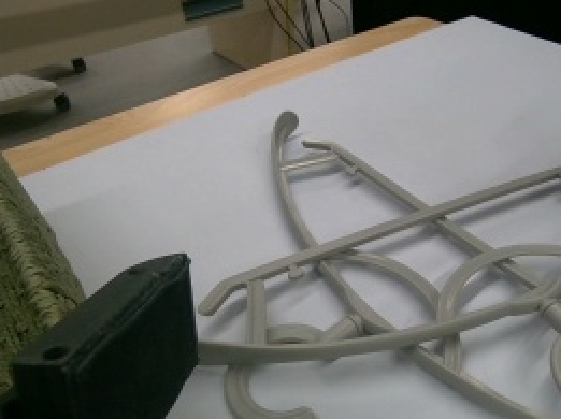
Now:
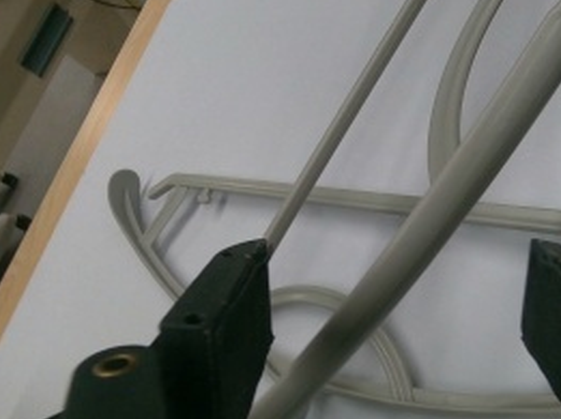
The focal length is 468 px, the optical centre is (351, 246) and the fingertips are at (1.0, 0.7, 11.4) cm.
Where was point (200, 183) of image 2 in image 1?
[354, 161]
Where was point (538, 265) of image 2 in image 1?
out of view
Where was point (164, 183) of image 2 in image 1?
[324, 143]
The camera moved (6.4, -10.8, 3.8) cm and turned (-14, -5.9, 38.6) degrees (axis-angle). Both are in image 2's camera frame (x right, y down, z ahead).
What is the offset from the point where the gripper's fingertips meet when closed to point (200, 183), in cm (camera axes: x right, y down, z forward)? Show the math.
In image 1: (354, 161)
Lens distortion: small
Corrected for the turn = (354, 161) rotated by (14, 5.9, -38.6) degrees = (304, 46)
Shift in y = 46 − 183 = -137 px
Pixels from centre = 46 − 246 = -200 px
Depth = (focal length × move down − pixels from centre × move ahead) / shift = (468 × (-10.8) − (-200) × 3.8) / (-137) = (-5054.4 − (-760)) / (-137) = -4294.4 / (-137) = 31.3 cm
Right of the camera = (x − centre x) × depth / focal length = (200 − 351) × 31.3 / 468 = -10.1 cm
Down from the camera = (y − centre y) × depth / focal length = (183 − 246) × 31.3 / 468 = -4.2 cm
From the fingertips = (right, down, depth) − fingertips = (-10.1, -4.2, 31.3) − (1.0, 0.7, 11.4) = (-11.1, -4.9, 19.9) cm
Would closing now pinch that exact spot? no
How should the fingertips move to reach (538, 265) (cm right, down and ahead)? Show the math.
In image 1: out of view, so can't triangulate
Depth ≈ 9.9 cm
Right of the camera = (x − centre x) × depth / focal length = (538 − 351) × 9.9 / 468 = 4.0 cm
Down from the camera = (y − centre y) × depth / focal length = (265 − 246) × 9.9 / 468 = 0.4 cm
From the fingertips = (right, down, depth) − fingertips = (4.0, 0.4, 9.9) − (1.0, 0.7, 11.4) = (3.0, -0.3, -1.5) cm
Would closing now pinch that exact spot? maybe
